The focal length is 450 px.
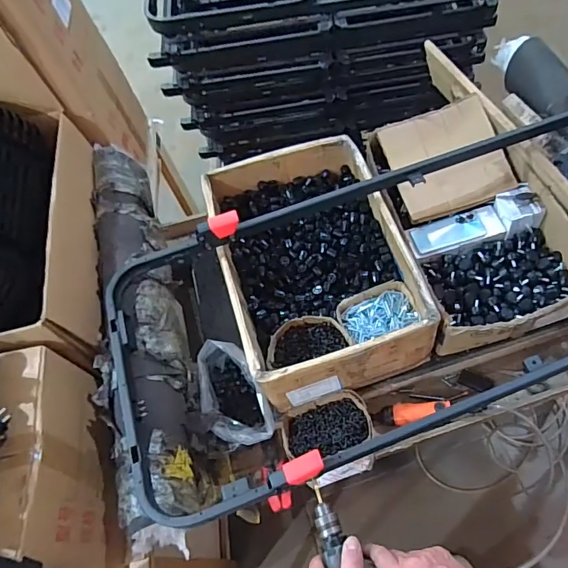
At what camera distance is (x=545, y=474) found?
120.1 centimetres

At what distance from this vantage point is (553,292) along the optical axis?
844 millimetres

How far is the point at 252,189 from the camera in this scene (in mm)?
1089

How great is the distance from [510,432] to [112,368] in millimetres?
1202

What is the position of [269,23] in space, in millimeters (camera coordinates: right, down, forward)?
(-19, -784, 1497)

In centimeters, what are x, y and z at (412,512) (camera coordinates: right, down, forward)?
(42.9, 75.4, 136.0)

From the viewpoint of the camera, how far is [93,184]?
110.8 centimetres

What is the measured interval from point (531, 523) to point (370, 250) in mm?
1019

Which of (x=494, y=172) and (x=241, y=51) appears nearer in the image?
(x=494, y=172)

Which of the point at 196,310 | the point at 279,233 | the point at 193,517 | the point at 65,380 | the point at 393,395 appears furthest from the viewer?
the point at 196,310

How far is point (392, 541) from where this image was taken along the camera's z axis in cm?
134.9

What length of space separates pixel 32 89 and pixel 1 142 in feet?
0.483

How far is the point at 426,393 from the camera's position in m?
0.909

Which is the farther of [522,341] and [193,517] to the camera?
[522,341]

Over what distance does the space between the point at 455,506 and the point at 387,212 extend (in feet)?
3.353

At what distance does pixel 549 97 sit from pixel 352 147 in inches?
19.59

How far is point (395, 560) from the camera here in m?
0.519

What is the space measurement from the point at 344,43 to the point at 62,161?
96.2 centimetres

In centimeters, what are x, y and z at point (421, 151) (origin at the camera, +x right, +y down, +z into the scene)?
(34.0, -31.2, 106.9)

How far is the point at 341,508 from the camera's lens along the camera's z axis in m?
1.360

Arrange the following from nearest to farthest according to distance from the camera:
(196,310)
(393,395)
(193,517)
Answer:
1. (193,517)
2. (393,395)
3. (196,310)

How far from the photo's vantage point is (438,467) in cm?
136.4

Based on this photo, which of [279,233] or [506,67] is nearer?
[279,233]
